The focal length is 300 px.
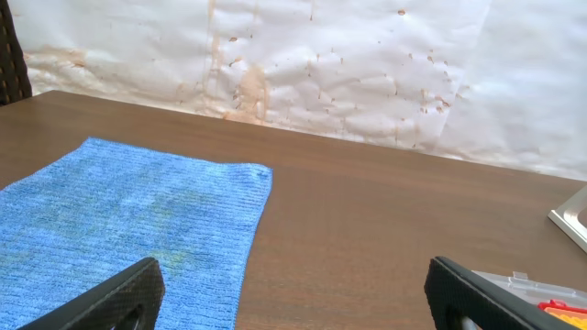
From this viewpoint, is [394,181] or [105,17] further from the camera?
[105,17]

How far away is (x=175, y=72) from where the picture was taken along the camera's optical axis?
1.959 feet

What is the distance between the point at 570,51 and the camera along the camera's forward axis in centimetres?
52.0

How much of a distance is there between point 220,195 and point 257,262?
4.73 inches

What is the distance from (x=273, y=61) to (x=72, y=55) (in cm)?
41.6

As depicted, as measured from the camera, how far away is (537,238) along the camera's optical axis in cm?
42.1

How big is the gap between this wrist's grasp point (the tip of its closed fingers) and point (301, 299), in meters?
0.208

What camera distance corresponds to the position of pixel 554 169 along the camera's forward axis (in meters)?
0.624

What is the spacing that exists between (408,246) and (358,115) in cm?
31.0

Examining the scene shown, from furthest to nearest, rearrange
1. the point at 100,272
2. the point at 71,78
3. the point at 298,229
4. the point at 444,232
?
the point at 71,78, the point at 444,232, the point at 298,229, the point at 100,272

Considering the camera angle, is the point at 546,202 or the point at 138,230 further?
the point at 546,202

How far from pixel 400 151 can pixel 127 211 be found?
0.507 metres

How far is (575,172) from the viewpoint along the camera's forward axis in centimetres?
62.3

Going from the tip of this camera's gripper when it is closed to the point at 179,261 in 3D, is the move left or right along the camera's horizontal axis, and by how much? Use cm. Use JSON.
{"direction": "left", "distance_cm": 10.8}

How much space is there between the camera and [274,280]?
297 mm

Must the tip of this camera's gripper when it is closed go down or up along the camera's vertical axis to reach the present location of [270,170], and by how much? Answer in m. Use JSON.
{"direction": "up", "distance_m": 0.028}

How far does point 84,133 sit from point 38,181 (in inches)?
5.82

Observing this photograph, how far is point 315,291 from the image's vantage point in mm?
293

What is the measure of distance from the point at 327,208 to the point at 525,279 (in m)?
0.245

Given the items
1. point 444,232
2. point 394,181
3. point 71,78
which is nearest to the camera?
point 444,232

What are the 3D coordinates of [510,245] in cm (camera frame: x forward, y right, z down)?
(40.0, 30.4, 10.8)

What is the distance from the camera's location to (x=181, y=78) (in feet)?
1.972

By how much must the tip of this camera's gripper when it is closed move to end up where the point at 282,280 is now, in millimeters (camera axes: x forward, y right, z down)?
(202, -5, 79)

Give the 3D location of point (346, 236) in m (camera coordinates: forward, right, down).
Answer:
(0.369, 0.074, 0.088)

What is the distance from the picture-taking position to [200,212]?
1.195 feet

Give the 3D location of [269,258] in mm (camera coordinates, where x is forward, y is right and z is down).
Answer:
(320, -19, 100)

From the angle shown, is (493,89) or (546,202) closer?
(546,202)
